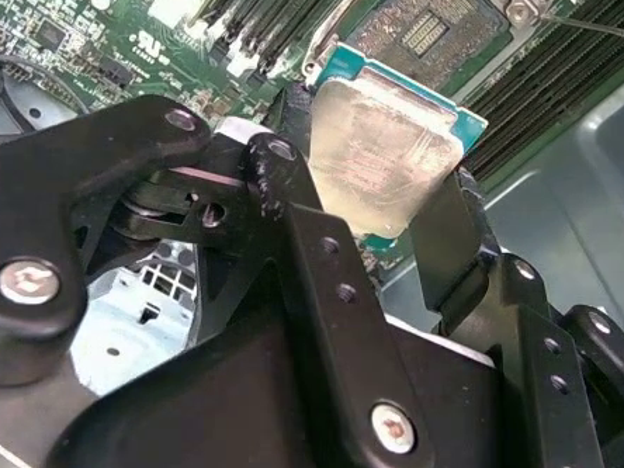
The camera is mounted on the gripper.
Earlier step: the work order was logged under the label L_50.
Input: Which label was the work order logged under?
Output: The work order was logged under the label L_50.
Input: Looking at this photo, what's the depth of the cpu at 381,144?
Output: 14cm
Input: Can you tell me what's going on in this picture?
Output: A black robotic gripper is holding a computer processor with a metal lid above a green circuit board.
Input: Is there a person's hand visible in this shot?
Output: No, none is visible.
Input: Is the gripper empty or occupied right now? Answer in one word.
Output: Occupied
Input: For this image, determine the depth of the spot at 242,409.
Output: 7cm
